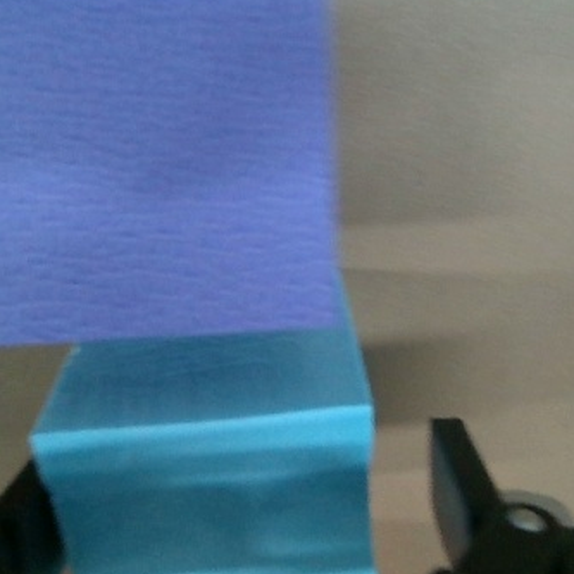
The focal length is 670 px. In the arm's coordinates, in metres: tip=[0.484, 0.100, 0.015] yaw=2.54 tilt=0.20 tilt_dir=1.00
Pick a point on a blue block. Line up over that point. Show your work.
Blue block: pixel (204, 464)
Spot straight below the gripper: (262, 443)
Error right in the picture ~ -0.007 m
Error up in the picture ~ 0.028 m, after correcting for the viewing angle (in raw pixels, the point is below the landing spot)
Picture right, in the arm's axes = (cos(yaw), sin(yaw)) = (cos(2.54), sin(2.54)) = (-0.824, 0.566)
Picture up, in the arm's axes = (-sin(yaw), cos(yaw)) = (-0.566, -0.824)
Move = error right * picture right + error up * picture up = -0.007 * (-0.824, 0.566) + 0.028 * (-0.566, -0.824) = (-0.010, -0.027) m
Goal = tip + move = (0.484, 0.100) + (-0.010, -0.027) = (0.474, 0.073) m
Length of the move = sqrt((-0.010)**2 + (-0.027)**2) = 0.029 m
Lined up before moving (within 0.02 m)? 0.029 >= 0.02, so no
